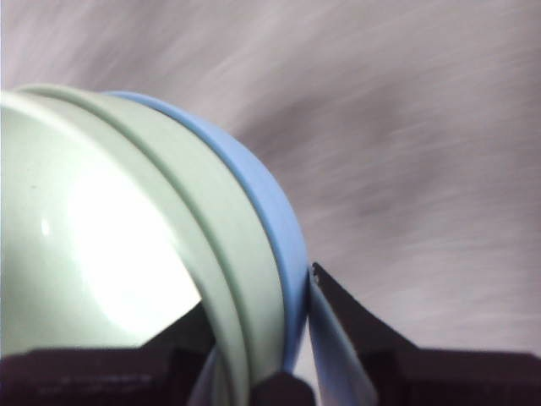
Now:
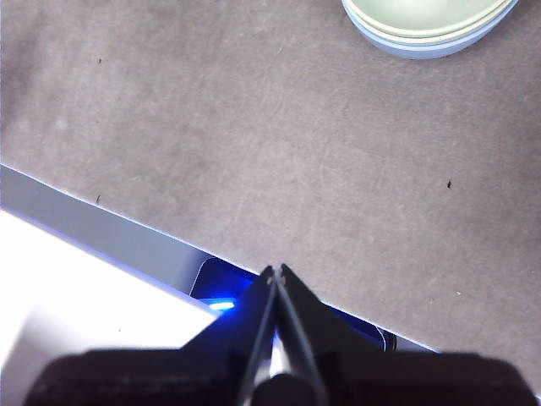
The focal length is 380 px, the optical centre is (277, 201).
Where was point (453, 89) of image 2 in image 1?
out of view
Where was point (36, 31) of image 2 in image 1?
out of view
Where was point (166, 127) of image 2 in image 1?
hidden
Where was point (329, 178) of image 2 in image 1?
out of view
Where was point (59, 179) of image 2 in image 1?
out of view
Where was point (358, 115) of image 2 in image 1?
hidden
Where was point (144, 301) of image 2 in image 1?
out of view
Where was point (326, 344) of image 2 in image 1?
on the gripper
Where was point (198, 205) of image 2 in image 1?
out of view
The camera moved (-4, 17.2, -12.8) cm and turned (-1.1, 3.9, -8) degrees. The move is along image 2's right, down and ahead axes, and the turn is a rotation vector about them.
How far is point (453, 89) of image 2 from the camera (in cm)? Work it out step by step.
Same point in image 1: out of view, so can't triangulate
Depth: about 32.0 cm
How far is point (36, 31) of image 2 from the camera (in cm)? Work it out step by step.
Same point in image 1: out of view, so can't triangulate
Depth: about 47.0 cm
